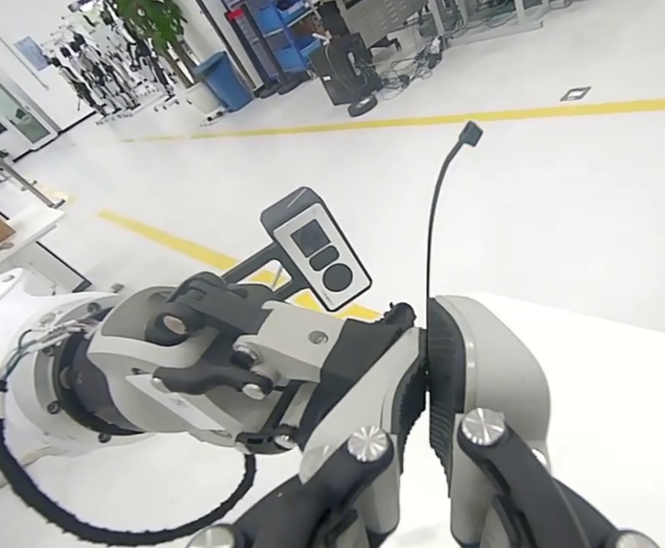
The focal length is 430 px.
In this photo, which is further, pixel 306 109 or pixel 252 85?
pixel 252 85

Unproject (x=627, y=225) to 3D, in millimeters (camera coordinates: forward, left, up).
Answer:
(1365, -1056, 181)

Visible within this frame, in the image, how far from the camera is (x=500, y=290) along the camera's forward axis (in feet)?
4.85

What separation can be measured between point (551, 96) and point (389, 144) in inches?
40.61

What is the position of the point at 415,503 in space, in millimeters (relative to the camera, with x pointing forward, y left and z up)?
(358, -75, -208)

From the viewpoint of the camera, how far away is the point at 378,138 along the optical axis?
306.3 centimetres

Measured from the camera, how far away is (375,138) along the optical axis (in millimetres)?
3093

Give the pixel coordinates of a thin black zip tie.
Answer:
[430, 237]

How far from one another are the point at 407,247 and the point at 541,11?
8.117ft

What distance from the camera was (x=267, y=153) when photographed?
397.7 cm

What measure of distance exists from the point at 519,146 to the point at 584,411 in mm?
2059

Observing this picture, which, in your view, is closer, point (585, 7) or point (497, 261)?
point (497, 261)

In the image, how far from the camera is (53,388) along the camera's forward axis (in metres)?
0.21

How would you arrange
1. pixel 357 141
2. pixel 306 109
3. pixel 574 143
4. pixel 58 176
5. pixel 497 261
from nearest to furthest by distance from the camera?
pixel 497 261 → pixel 574 143 → pixel 357 141 → pixel 306 109 → pixel 58 176

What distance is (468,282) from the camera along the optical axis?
159.4cm

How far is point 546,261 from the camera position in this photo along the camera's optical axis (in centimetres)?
145.3

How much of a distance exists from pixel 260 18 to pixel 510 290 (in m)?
4.47

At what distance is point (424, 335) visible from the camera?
115 mm
